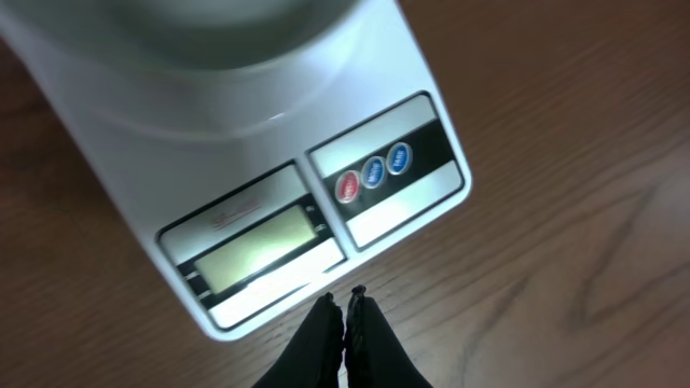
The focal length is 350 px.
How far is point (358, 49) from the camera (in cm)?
16.2
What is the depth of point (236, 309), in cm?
16.0
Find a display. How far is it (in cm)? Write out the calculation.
Location: (284, 233)
Edge pixels: (204, 279), (308, 220)
Size in the image = √((308 - 204)² + (279 - 220)²) = 120 px
Physical size ≈ 5.3 cm
Depth = focal length · physical size / size in the image = 350 · 5.3 / 120 = 15.5 cm
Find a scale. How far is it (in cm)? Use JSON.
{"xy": [262, 209], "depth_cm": 15.7}
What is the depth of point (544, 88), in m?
0.211
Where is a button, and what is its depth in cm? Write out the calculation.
Location: (374, 168)
Edge pixels: (373, 157), (373, 188)
Size in the image = 188 - 157 = 31 px
Physical size ≈ 1.5 cm
Depth = focal length · physical size / size in the image = 350 · 1.5 / 31 = 16.9 cm
